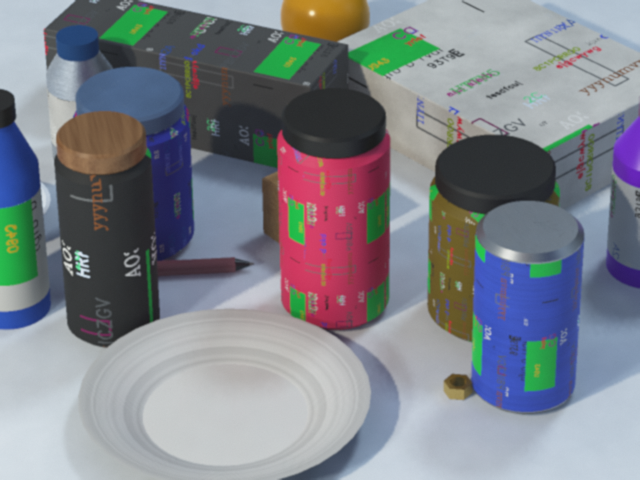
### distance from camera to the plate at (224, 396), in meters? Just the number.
1.55

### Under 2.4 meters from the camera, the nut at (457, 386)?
yes

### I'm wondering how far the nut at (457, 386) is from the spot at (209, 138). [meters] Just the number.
0.33

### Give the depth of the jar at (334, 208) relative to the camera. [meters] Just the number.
1.55

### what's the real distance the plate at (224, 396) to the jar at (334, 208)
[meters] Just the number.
0.14

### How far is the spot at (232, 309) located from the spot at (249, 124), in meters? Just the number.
0.21

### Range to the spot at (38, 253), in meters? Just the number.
1.60

